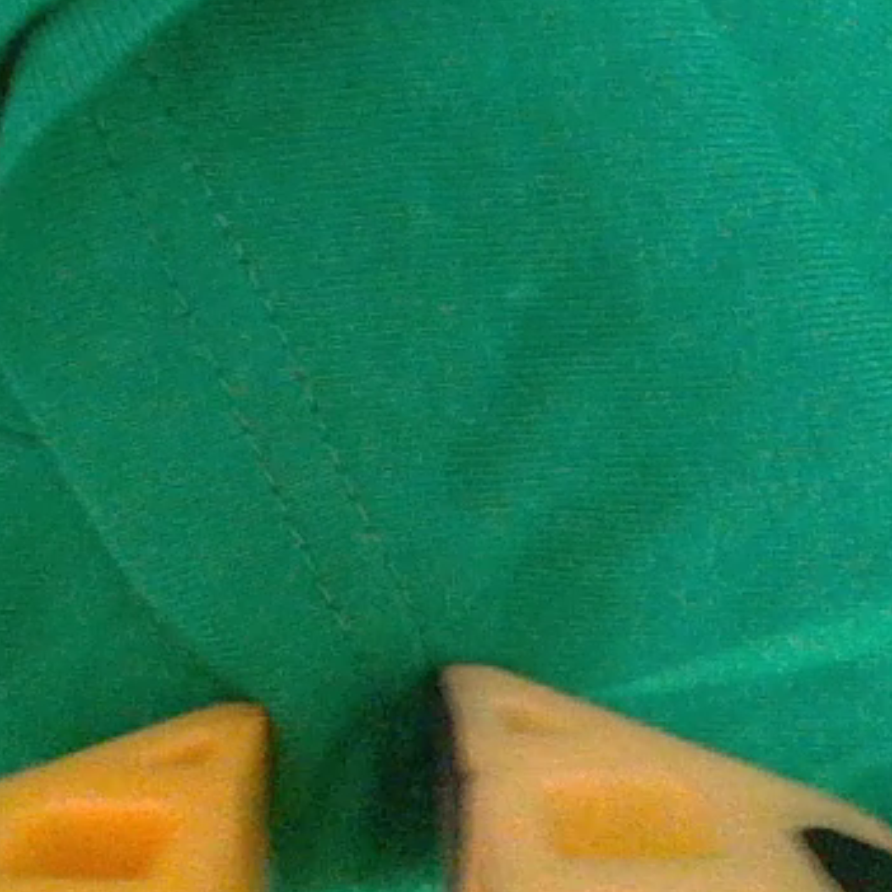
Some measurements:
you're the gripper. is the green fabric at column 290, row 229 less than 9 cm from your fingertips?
Yes

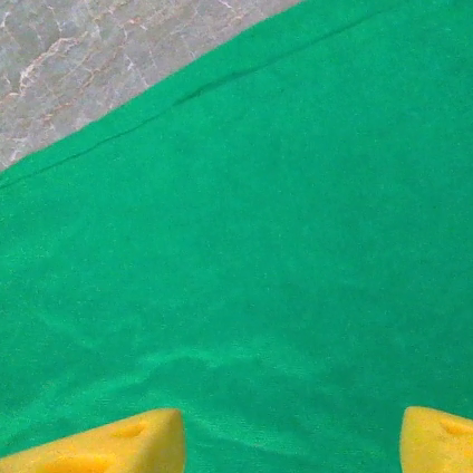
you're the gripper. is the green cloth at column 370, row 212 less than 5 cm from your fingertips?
No

